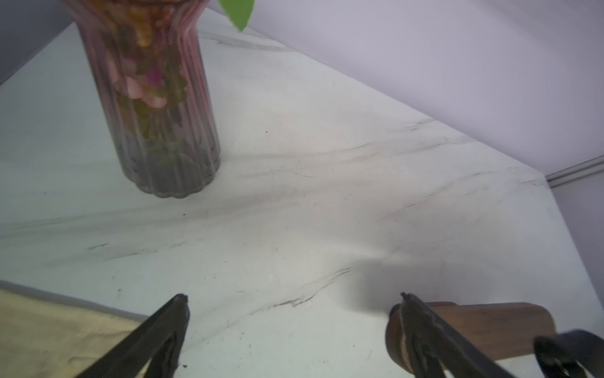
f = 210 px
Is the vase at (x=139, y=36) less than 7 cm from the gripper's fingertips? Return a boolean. False
